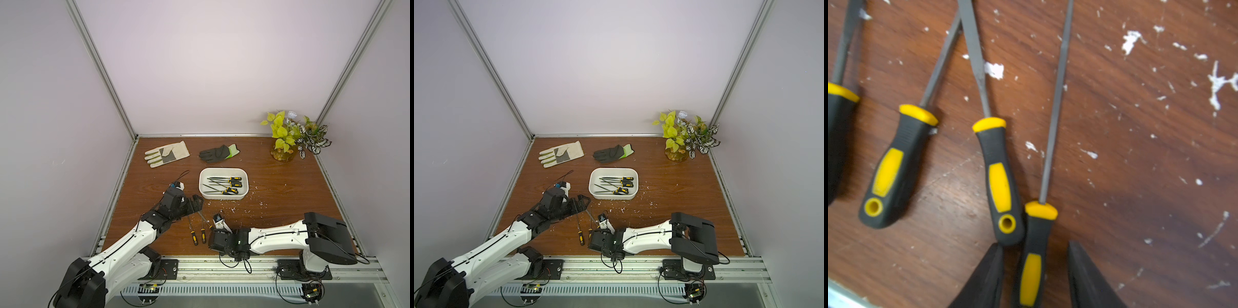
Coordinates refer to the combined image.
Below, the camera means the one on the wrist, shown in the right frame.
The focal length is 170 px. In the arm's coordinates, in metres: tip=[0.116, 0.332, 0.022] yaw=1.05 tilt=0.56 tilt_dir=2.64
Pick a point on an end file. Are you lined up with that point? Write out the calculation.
End file: pixel (1039, 229)
Spot straight below the gripper: (1029, 253)
Gap right in the picture ≈ 0.006 m
Gap up in the picture ≈ 0.013 m
Picture right, in the arm's axes = (cos(yaw), sin(yaw)) = (cos(1.05), sin(1.05)) = (0.498, 0.867)
Picture up, in the arm's axes = (-sin(yaw), cos(yaw)) = (-0.867, 0.498)
Move = gap right * picture right + gap up * picture up = 0.006 * (0.498, 0.867) + 0.013 * (-0.867, 0.498) = (-0.008, 0.012) m
Goal = tip + move = (0.116, 0.332) + (-0.008, 0.012) = (0.108, 0.344) m
Distance to move = sqrt((-0.008)^2 + 0.012^2) = 0.014 m
Lined up (within 0.02 m)? 0.014 < 0.02, so yes
